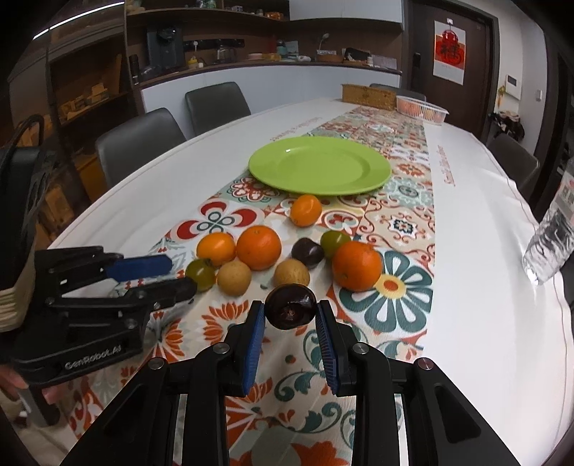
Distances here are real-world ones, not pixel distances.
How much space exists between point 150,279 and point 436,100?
2.58 metres

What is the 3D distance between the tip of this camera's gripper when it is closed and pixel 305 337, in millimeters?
40

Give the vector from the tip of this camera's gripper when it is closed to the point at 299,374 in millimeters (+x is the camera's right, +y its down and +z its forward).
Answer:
(5, 50, 4)

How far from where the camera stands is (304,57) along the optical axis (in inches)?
61.34

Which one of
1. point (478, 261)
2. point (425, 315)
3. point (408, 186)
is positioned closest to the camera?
point (425, 315)

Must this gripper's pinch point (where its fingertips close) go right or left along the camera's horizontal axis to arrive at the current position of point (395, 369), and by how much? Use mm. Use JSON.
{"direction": "right", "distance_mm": 37}

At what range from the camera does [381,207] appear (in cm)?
26.1

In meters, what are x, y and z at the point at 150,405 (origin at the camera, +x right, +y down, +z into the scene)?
(-0.041, 0.046, 0.042)

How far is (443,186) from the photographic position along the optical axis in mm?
306

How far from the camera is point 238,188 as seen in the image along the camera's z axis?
302mm

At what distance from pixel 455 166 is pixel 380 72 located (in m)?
1.63

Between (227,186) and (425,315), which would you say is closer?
(425,315)

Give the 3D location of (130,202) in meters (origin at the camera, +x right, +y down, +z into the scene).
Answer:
(-0.284, -0.079, 0.311)

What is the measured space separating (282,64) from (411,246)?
1852 millimetres

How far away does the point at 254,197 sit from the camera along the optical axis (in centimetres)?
28.4

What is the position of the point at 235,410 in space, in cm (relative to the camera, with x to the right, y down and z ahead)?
(-3.7, 10.9, 11.4)

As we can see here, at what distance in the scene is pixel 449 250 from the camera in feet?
0.67

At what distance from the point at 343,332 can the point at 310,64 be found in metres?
2.23

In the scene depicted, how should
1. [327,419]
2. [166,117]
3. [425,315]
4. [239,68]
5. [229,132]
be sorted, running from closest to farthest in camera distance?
[327,419], [425,315], [229,132], [166,117], [239,68]

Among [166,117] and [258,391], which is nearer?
[258,391]

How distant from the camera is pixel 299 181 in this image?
0.960 ft

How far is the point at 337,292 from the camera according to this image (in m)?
0.18

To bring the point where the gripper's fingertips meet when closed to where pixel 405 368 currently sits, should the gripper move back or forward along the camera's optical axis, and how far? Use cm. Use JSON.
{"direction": "back", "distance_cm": 6.4}

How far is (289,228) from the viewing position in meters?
0.24

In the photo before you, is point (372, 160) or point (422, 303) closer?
point (422, 303)

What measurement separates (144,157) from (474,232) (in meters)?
1.01

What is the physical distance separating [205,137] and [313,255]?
524 mm
